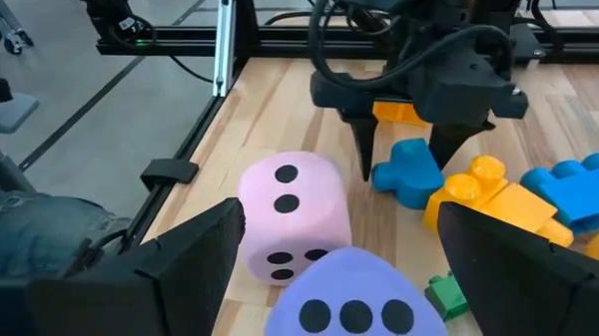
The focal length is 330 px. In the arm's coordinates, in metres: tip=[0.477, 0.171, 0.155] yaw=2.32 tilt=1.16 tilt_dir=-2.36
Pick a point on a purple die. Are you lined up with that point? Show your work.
Purple die: pixel (351, 296)
Going straight down, the gripper lands at: (346, 313)
Gap right in the image ≈ 0.003 m
Gap up in the image ≈ 0.009 m
Image right, in the arm's axes = (cos(yaw), sin(yaw)) = (cos(2.32), sin(2.32)) = (-0.681, 0.732)
Image up, in the arm's axes = (-sin(yaw), cos(yaw)) = (-0.732, -0.681)
Move = gap right × image right + gap up × image up = 0.003 × (-0.681, 0.732) + 0.009 × (-0.732, -0.681) = (-0.009, -0.004) m
Goal = tip + move = (0.477, 0.171) + (-0.009, -0.004) = (0.468, 0.167) m
Length of the move = √((-0.009)² + (-0.004)²) = 0.010 m
Lined up (within 0.02 m)? 0.010 < 0.02, so yes
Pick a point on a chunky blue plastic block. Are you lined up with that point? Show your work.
Chunky blue plastic block: pixel (408, 176)
Going straight down, the gripper lands at: (346, 313)
Gap right in the image ≈ 0.065 m
Gap up in the image ≈ 0.131 m
Image right, in the arm's axes = (cos(yaw), sin(yaw)) = (cos(2.32), sin(2.32)) = (-0.681, 0.732)
Image up, in the arm's axes = (-sin(yaw), cos(yaw)) = (-0.732, -0.681)
Move = gap right × image right + gap up × image up = 0.065 × (-0.681, 0.732) + 0.131 × (-0.732, -0.681) = (-0.140, -0.042) m
Goal = tip + move = (0.477, 0.171) + (-0.140, -0.042) = (0.337, 0.129) m
Length of the move = √((-0.140)² + (-0.042)²) = 0.146 m
Lined up (within 0.02 m)? 0.146 ≥ 0.02, so no
